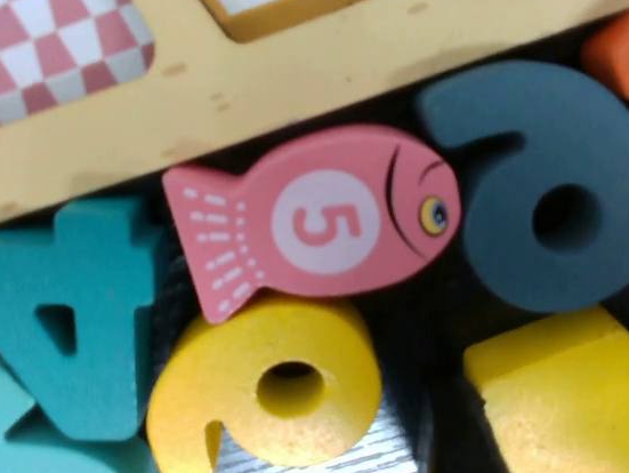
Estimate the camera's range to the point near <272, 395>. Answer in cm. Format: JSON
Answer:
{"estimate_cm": 11.1}
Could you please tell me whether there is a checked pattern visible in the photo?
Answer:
Yes, there is a checked pattern in the top left corner.
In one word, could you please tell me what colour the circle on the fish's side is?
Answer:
White
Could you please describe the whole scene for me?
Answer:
A pink toy fish marked with a number lies among chunky, colourful number-shaped pieces in teal, yellow and blue-grey. A light wooden board with cut-out openings runs across the top, and one opening shows a red-and-white checked pattern. The surface beneath the pieces looks mostly dark.
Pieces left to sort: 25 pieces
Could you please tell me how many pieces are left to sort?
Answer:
There are 25 pieces left to sort.
